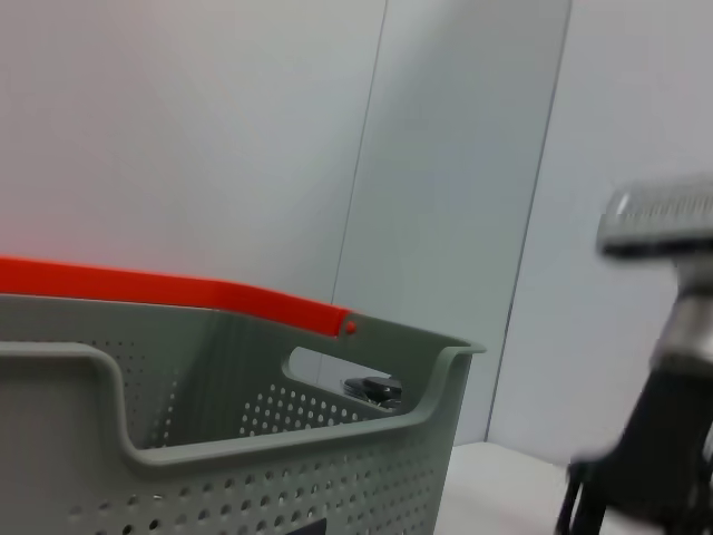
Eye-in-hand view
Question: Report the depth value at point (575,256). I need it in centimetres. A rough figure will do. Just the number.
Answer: 94

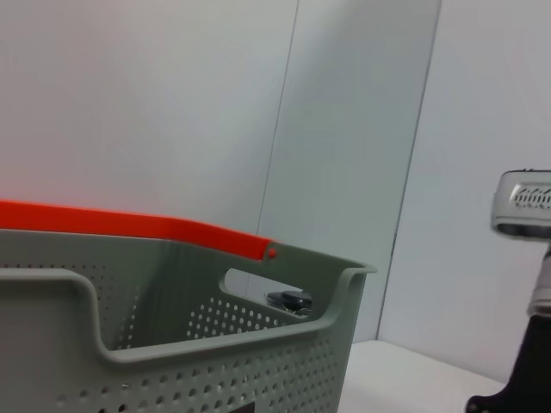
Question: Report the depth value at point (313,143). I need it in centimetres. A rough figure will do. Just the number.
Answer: 75

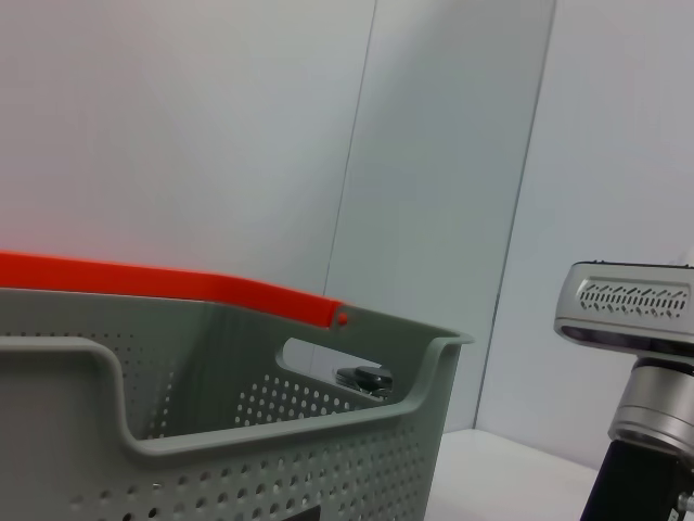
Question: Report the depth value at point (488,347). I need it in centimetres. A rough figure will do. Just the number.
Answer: 99

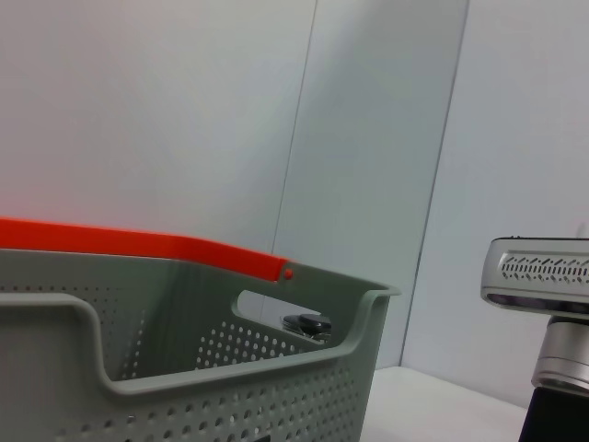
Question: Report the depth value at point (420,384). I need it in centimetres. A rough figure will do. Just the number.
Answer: 90

